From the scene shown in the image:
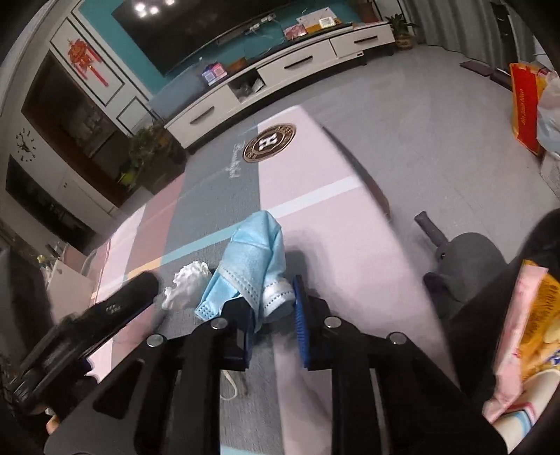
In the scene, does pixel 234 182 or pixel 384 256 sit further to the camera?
pixel 234 182

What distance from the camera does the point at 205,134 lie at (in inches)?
60.98

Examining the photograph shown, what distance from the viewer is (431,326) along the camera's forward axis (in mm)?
91

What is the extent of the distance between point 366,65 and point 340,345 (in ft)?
6.273

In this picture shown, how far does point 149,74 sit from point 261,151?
1.882 meters

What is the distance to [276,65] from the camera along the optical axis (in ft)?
4.032

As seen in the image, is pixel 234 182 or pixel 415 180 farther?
pixel 415 180

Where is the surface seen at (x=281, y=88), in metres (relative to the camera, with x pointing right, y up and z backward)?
(0.033, 1.073, -1.408)

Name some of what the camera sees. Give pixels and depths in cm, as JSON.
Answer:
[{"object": "blue face mask", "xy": [253, 259], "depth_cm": 11.2}]

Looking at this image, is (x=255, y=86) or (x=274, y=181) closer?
(x=274, y=181)

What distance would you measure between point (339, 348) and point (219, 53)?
6.397 ft

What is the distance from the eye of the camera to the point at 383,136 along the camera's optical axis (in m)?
0.773

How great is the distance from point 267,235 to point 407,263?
0.299 feet

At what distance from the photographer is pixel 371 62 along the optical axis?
1.250 metres

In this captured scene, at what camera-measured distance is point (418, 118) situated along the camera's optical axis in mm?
726

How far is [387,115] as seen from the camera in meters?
0.832

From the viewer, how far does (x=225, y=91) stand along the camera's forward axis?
1.319 metres

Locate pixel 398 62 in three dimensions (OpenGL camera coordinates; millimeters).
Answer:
(938, 1277, -1097)
